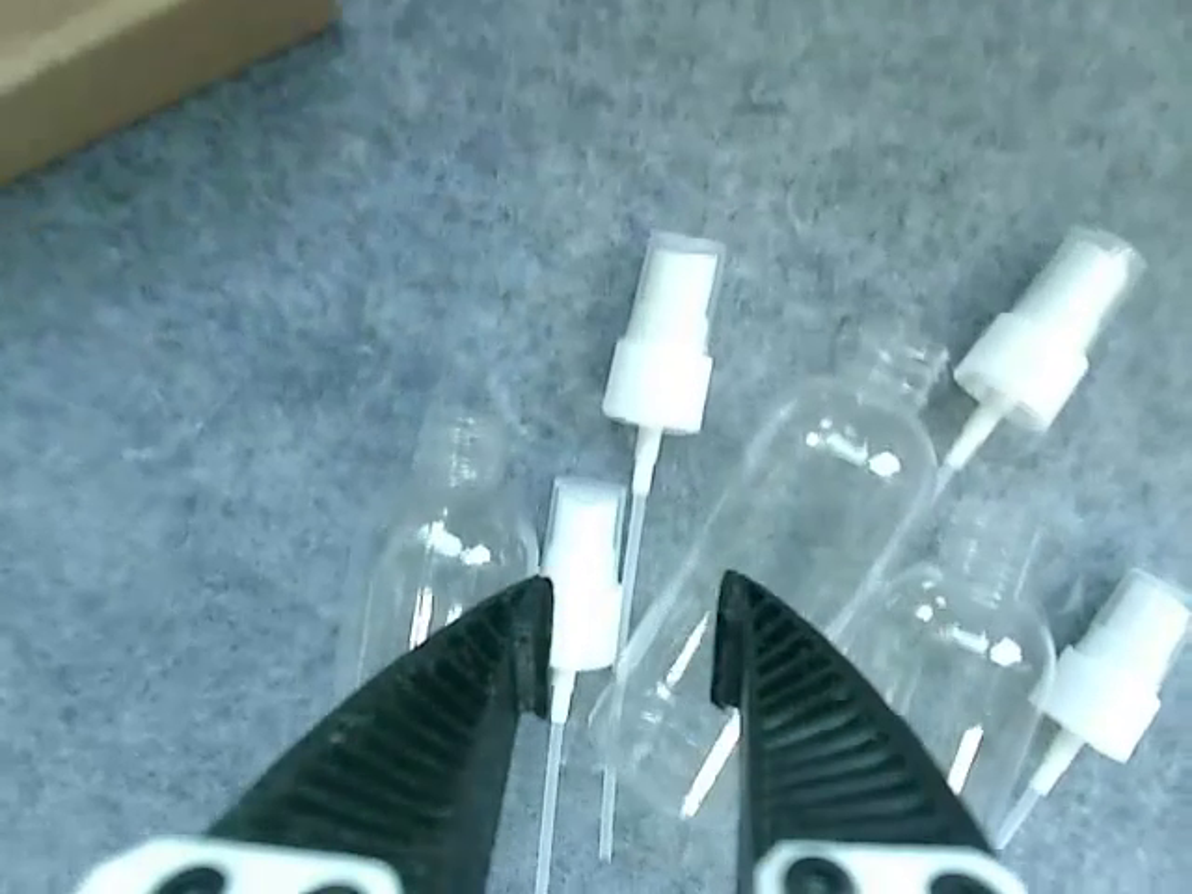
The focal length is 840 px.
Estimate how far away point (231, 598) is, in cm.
21.0
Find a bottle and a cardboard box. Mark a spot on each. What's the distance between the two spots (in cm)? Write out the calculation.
Bottle: pixel (822, 498), depth ≈ 20.6 cm
Cardboard box: pixel (88, 66), depth ≈ 15.9 cm
Difference in the image plane ≈ 17.3 cm
Depth difference = 20.6 - 15.9 = 4.7 cm
Straight-line distance = √(difference in the image plane² + depth difference²) = √(17.3² + 4.7²) = 17.9 cm
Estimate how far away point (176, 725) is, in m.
0.214
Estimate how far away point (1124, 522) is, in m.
0.206
